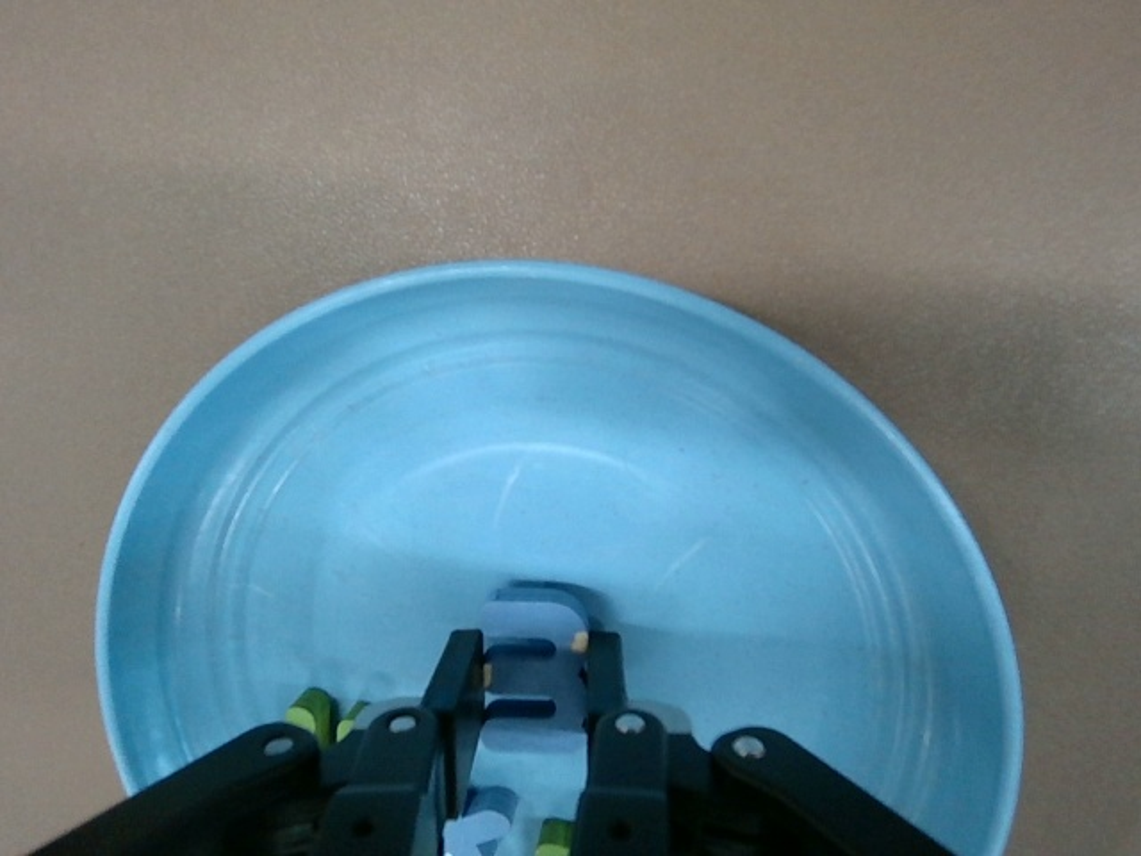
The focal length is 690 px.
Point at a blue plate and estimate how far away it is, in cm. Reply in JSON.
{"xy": [441, 436], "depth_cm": 16.0}
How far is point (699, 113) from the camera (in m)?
0.142
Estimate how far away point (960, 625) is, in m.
0.133
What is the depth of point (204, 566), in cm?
16.9
